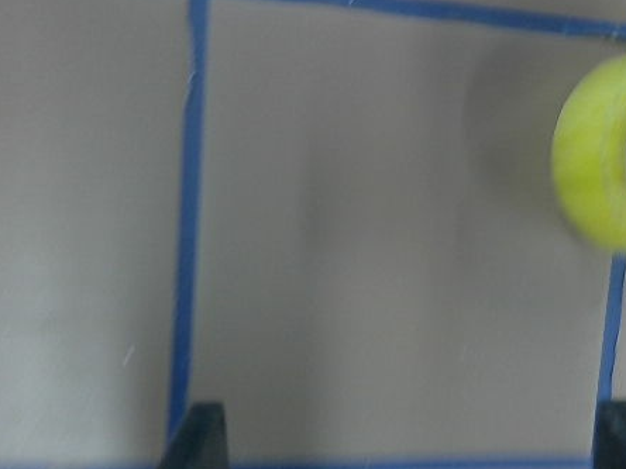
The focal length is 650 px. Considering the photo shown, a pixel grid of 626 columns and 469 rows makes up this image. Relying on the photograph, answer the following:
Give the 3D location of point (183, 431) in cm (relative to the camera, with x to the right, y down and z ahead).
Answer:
(-2.6, 4.0, 13.2)

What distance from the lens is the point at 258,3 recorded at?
326 mm

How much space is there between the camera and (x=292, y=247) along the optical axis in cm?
33.3

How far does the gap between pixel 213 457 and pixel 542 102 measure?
0.28 m

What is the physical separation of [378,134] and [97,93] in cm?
13.7

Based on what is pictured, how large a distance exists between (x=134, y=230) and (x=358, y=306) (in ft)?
0.39

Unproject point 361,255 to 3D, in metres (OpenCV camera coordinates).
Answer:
(0.025, 0.011, 0.338)

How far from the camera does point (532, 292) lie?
0.35 meters

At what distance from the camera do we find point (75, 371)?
0.33m

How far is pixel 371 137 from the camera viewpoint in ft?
1.10

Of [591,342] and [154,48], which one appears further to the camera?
[591,342]

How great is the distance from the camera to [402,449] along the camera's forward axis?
13.49 inches

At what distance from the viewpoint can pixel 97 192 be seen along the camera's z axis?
0.32 metres

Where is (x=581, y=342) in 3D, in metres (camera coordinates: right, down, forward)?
(0.150, 0.061, 0.354)

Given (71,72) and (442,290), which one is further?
(442,290)

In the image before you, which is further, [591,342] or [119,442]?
[591,342]

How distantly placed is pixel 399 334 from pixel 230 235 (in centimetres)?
10.2

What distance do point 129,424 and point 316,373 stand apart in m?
0.10

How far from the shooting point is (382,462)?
0.34 meters

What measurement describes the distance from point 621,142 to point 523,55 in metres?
0.07

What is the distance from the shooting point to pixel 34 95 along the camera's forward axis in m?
0.32
